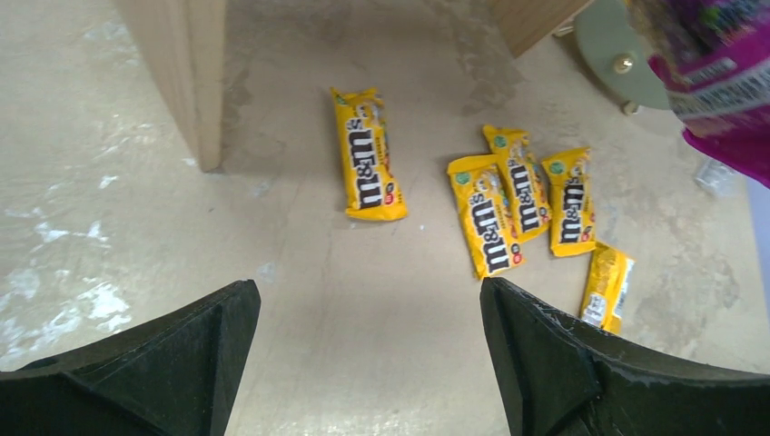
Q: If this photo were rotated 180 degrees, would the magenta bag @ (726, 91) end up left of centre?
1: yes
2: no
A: 1
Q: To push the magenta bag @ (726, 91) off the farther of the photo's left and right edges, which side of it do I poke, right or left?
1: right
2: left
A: 1
